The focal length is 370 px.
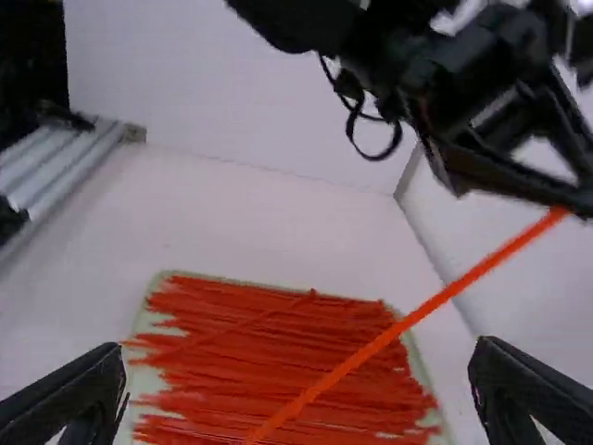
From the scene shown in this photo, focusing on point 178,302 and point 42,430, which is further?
point 178,302

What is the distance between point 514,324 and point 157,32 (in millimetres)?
807

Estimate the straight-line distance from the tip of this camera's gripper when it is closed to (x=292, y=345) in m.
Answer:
0.38

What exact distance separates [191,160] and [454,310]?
2.008 ft

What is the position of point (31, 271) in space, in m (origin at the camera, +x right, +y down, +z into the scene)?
(-0.335, 0.056, 0.452)

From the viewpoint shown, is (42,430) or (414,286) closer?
(42,430)

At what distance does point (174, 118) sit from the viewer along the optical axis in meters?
0.79

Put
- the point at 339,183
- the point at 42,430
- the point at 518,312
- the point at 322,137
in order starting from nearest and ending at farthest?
the point at 42,430 → the point at 518,312 → the point at 322,137 → the point at 339,183

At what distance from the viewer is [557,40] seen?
197mm

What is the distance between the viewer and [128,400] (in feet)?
1.17

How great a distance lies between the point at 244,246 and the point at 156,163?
11.88 inches

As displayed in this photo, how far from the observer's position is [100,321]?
42.1 cm

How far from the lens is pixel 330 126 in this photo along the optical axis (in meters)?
0.82

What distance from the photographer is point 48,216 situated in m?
0.52

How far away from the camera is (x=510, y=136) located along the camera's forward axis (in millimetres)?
189

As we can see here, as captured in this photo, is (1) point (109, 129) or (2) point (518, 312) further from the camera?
(1) point (109, 129)

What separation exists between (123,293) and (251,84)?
1.647 feet

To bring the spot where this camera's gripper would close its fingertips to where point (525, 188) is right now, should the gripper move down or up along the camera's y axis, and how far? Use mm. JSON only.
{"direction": "up", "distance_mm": 54}

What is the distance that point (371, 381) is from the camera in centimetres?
44.4

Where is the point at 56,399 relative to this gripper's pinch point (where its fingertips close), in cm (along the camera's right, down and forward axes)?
(-4.7, -0.2, -2.6)

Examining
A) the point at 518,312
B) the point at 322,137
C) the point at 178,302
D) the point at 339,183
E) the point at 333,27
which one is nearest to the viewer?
the point at 333,27

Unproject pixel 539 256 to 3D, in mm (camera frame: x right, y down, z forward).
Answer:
(352, 43, 524)

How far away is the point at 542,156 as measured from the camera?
559mm

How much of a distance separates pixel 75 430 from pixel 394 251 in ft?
2.25

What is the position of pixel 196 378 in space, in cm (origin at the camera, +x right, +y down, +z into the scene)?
(-10.8, 16.3, 38.8)

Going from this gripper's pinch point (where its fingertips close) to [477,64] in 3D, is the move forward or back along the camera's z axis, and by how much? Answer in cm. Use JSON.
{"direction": "forward", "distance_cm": 8.5}

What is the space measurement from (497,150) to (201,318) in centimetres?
38.5
